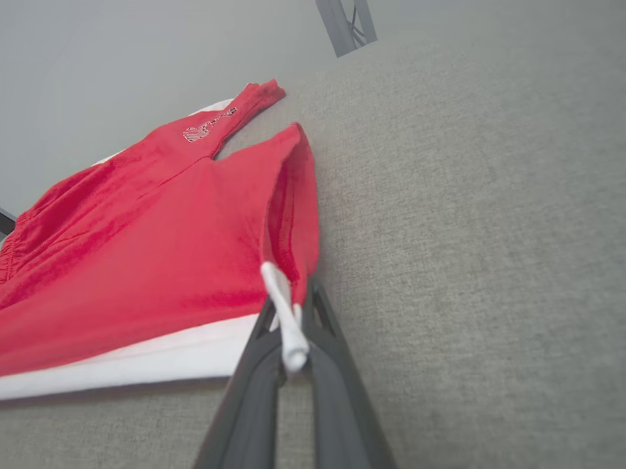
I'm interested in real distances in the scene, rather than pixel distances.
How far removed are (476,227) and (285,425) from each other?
0.313 feet

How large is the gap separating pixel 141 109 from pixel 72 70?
0.13m

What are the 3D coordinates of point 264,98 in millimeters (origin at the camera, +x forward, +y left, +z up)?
(267, 41, 114)

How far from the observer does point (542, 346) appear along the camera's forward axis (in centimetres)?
9.1

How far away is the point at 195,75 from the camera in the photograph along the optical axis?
0.56m

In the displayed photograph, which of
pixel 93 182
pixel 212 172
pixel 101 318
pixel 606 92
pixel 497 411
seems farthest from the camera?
pixel 93 182

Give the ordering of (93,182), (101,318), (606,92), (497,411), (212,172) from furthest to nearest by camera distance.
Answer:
(93,182), (212,172), (101,318), (606,92), (497,411)

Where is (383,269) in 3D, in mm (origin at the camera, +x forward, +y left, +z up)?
(125, -26, -13)

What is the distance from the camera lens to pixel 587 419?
80 millimetres

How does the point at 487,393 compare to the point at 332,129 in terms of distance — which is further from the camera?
the point at 332,129

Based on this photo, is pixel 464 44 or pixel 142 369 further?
pixel 464 44

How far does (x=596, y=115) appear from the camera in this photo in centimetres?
12.5

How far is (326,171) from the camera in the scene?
17.7cm

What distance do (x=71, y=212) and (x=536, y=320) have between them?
0.34m

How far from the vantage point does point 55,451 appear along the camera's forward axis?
0.483 feet

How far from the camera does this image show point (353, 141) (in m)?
0.18

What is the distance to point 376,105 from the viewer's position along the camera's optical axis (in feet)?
0.65

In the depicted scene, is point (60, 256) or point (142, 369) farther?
point (60, 256)

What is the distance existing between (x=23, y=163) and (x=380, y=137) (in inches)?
34.48

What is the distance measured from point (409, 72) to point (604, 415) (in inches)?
7.73

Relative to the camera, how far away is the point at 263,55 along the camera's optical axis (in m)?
0.54

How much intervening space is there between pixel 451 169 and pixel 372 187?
0.111ft

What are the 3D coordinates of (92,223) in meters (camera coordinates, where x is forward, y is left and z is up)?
(0.244, 0.176, 0.009)
